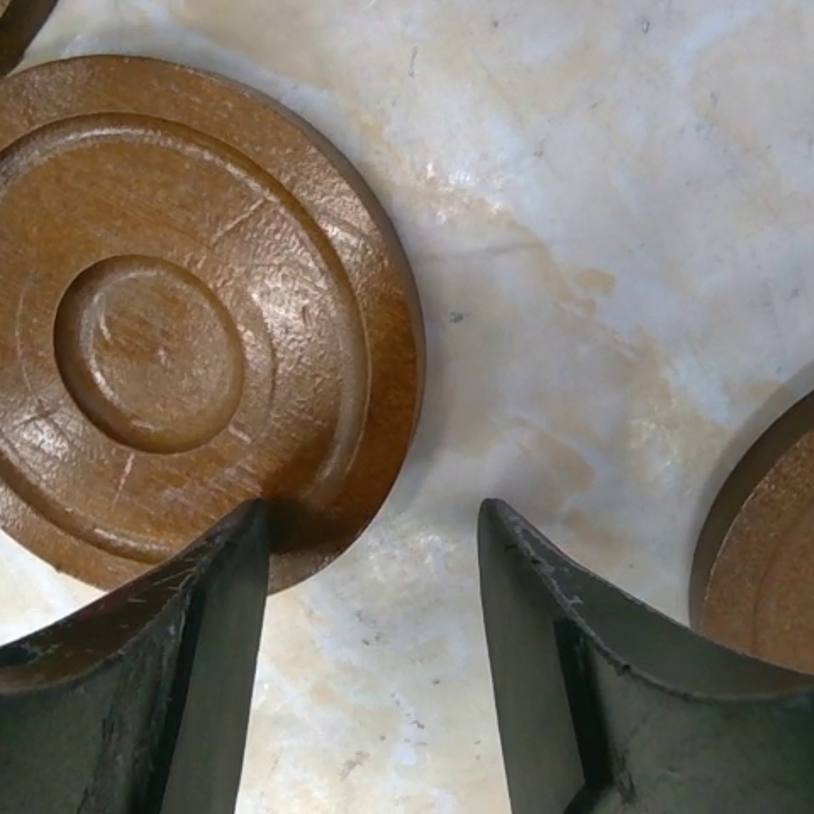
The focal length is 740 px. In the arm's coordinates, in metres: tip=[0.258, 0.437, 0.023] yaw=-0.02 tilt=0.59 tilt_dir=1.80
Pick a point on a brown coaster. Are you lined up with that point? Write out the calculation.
Brown coaster: at (156, 317)
Where the gripper would land: (374, 513)
Gap right in the picture ~ -0.044 m
Gap up in the picture ~ 0.038 m
Picture right, in the arm's axes = (cos(yaw), sin(yaw)) = (cos(-0.02), sin(-0.02)) = (1.000, -0.020)
Picture up, in the arm's axes = (-sin(yaw), cos(yaw)) = (0.020, 1.000)
Move = gap right * picture right + gap up * picture up = -0.044 * (1.000, -0.020) + 0.038 * (0.020, 1.000) = (-0.043, 0.039) m
New position = tip + move = (0.258, 0.437) + (-0.043, 0.039) = (0.215, 0.476) m
Distance to move = sqrt((-0.043)**2 + 0.039**2) = 0.058 m
Lined up (within 0.02 m)? 0.058 >= 0.02, so no
